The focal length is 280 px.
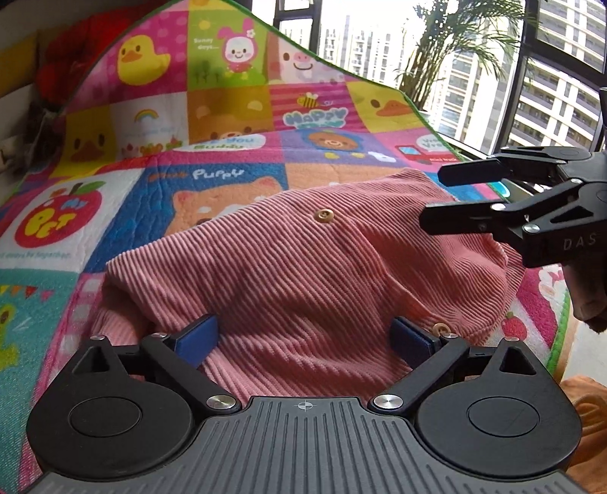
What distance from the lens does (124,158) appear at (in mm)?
539

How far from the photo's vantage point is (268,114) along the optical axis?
0.59 meters

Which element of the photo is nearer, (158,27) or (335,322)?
(335,322)

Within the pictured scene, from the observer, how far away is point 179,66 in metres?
0.47

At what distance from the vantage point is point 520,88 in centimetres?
125.3

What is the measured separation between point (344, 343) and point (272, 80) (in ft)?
2.11

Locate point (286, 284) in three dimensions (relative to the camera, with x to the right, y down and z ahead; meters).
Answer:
(-0.009, 0.017, 0.148)

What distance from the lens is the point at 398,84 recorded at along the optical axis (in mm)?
1605

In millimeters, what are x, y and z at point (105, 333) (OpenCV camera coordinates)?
(-115, 47, 130)

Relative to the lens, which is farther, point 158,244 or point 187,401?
point 158,244

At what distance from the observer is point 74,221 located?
23.6cm

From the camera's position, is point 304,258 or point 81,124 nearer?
point 304,258

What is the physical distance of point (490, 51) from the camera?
1.20m

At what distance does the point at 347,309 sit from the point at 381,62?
266.3 centimetres

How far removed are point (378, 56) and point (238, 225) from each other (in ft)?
8.71

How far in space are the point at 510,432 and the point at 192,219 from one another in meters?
0.28

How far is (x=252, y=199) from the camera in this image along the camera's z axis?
0.965ft

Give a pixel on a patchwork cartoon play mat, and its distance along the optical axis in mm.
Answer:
(235,114), 580 mm

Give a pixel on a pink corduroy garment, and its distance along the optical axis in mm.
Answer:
(296,266), 154 mm
